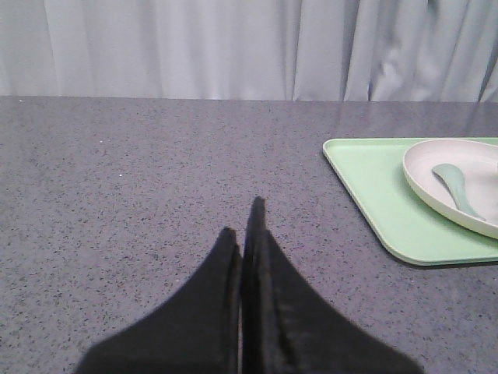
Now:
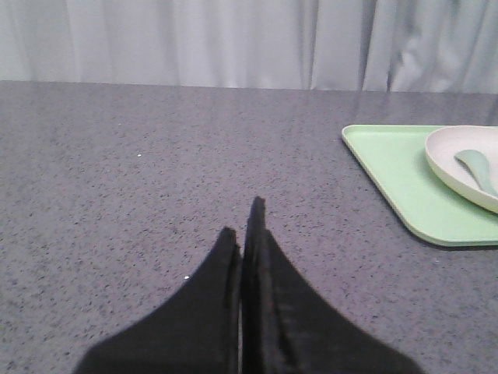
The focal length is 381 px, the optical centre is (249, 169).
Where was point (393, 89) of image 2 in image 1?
[374, 100]
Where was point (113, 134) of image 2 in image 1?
[94, 152]
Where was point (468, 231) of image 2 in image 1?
[442, 249]
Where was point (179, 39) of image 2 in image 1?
[161, 52]
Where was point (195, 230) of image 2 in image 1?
[177, 255]
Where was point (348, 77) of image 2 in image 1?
[329, 87]
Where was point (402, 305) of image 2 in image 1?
[378, 328]
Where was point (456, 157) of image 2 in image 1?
[433, 170]
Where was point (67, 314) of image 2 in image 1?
[47, 349]
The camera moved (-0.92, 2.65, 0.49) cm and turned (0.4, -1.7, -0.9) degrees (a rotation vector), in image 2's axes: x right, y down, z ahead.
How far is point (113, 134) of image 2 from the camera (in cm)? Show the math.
Match in image 1: (94, 152)
Lens distortion: small
Without the rotation = (94, 152) rotated by (-0.4, 1.7, 0.9) degrees = (107, 153)
Parallax in y = 153 - 134 = 19 px
Pixels from centre = 153 - 169 = -16 px
Depth = (focal length * move down - pixels from centre * move ahead) / parallax = (381 * 2.65 - (-16) * 0.49) / 19 = (1009.65 - (-7.84)) / 19 = 1017.49 / 19 = 53.6 cm
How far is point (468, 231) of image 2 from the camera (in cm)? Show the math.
Match in image 1: (442, 249)
Lens distortion: small
Without the rotation = (442, 249) rotated by (-0.4, 1.7, 0.9) degrees = (455, 256)
Parallax in y = 256 - 231 = 25 px
Pixels from centre = 256 - 169 = 87 px
Depth = (focal length * move down - pixels from centre * move ahead) / parallax = (381 * 2.65 - 87 * 0.49) / 25 = (1009.65 - 42.63) / 25 = 967.02 / 25 = 38.7 cm
